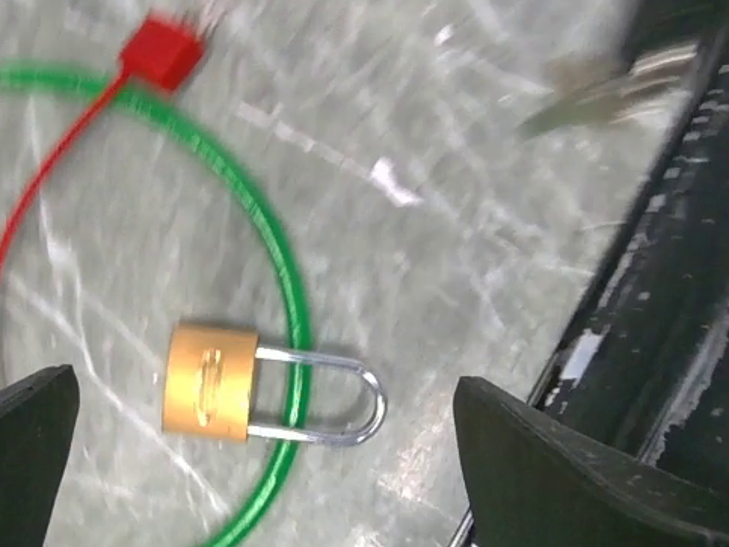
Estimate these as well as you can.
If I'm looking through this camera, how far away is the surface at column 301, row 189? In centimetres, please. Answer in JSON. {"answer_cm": 35.0}
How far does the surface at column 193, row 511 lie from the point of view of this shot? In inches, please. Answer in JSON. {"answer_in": 13.4}
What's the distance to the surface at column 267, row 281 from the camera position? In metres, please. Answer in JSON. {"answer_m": 0.347}
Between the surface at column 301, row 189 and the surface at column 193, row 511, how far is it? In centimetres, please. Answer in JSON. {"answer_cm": 18.4}
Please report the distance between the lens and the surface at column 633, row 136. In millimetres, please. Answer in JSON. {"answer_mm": 375}
